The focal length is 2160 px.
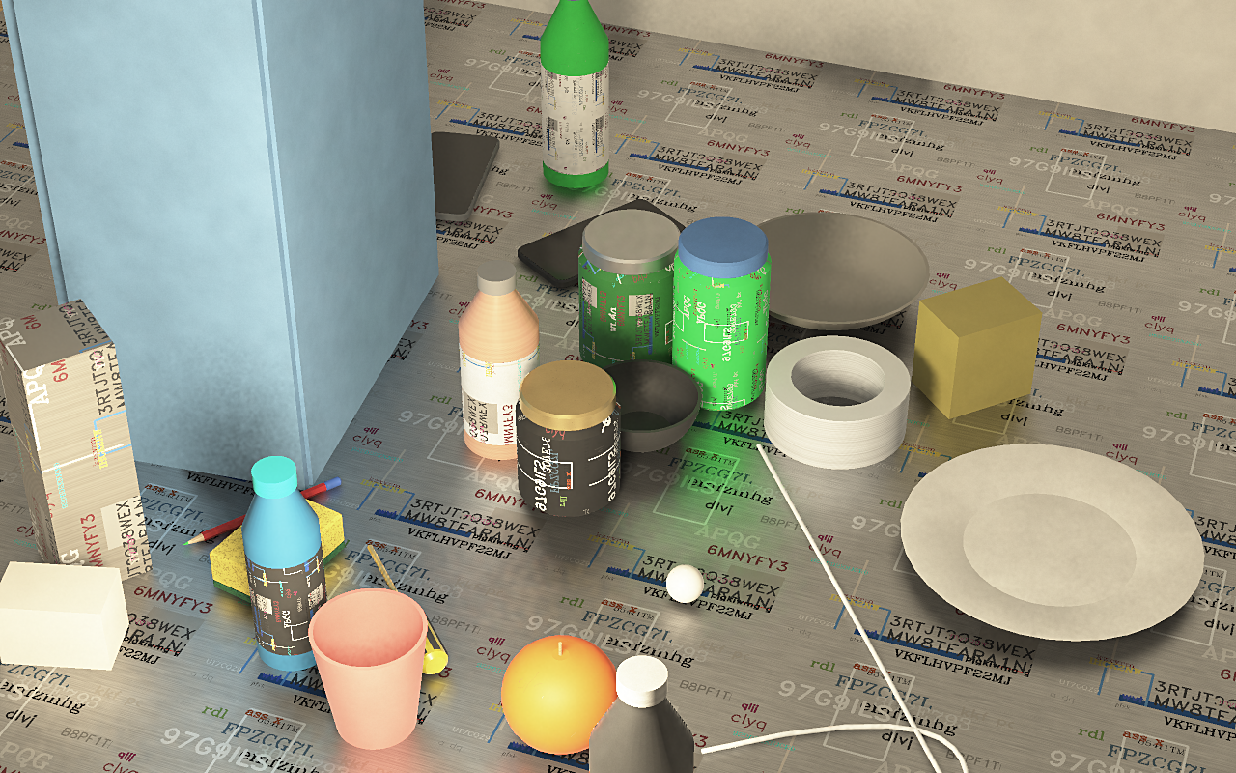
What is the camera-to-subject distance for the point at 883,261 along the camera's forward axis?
1.93 metres

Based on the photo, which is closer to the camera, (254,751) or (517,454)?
(254,751)

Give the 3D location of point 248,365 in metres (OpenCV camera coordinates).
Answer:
(-0.280, -0.016, 1.632)

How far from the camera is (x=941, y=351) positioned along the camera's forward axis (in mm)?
1750

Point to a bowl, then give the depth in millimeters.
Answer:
[841,271], 1935 millimeters

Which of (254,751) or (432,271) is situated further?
(432,271)

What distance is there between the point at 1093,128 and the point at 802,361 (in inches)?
21.97

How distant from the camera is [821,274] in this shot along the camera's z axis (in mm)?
1930

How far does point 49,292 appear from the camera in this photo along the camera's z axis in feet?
6.28

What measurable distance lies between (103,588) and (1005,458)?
700 millimetres

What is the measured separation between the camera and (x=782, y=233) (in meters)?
1.95

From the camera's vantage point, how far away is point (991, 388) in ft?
5.81

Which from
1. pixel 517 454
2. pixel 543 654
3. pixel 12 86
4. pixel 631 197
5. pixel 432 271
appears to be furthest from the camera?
pixel 12 86

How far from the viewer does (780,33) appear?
2.26 meters

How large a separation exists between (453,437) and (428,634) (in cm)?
25.6

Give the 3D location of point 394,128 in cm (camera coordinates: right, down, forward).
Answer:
(-18.2, -20.9, 175.5)

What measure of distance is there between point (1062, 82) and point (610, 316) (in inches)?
26.00

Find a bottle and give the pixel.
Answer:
(495, 359)

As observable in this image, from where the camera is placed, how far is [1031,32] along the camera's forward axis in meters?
2.16
